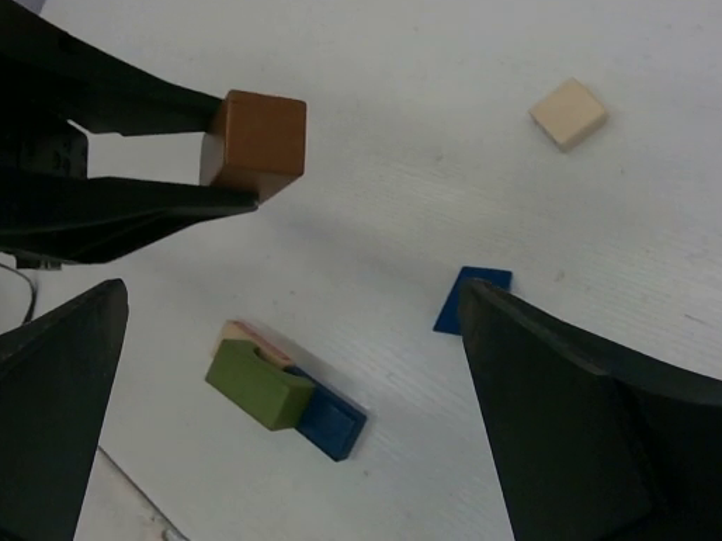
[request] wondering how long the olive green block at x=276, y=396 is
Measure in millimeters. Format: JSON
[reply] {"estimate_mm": 64}
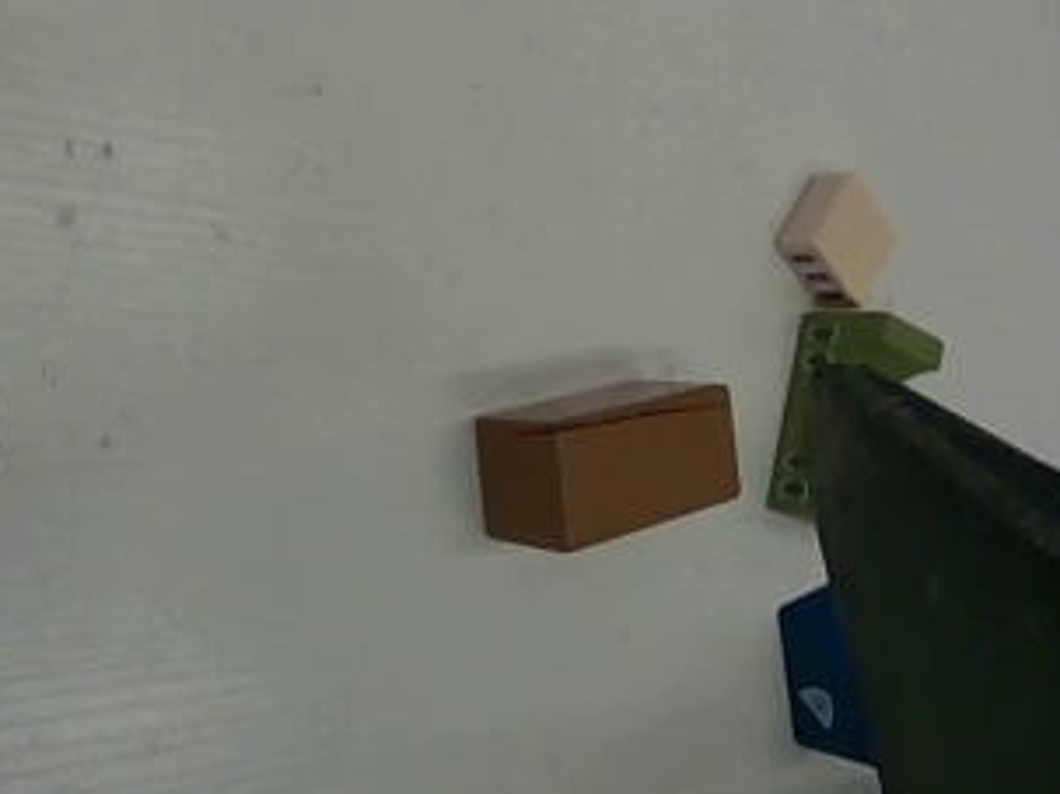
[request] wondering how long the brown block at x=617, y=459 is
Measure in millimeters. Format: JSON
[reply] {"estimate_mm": 65}
